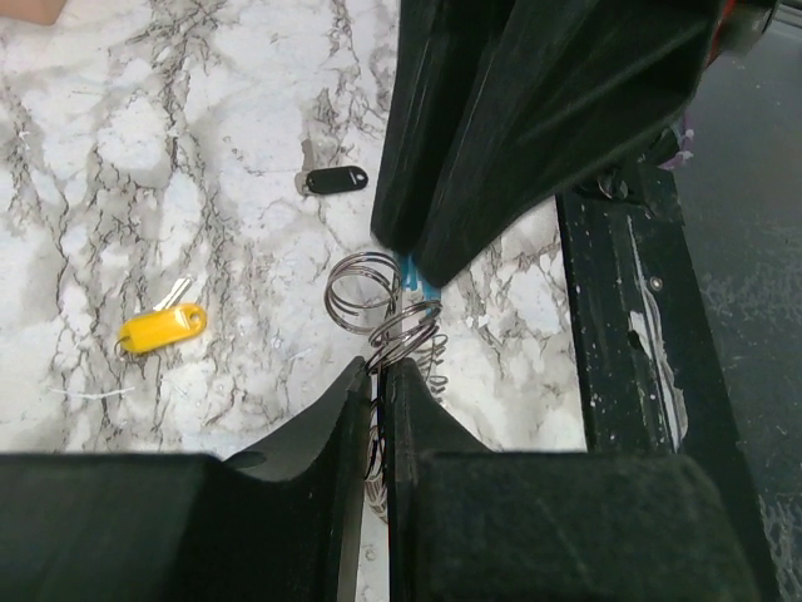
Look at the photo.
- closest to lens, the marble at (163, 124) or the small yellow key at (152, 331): the small yellow key
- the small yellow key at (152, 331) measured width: 2.0 cm
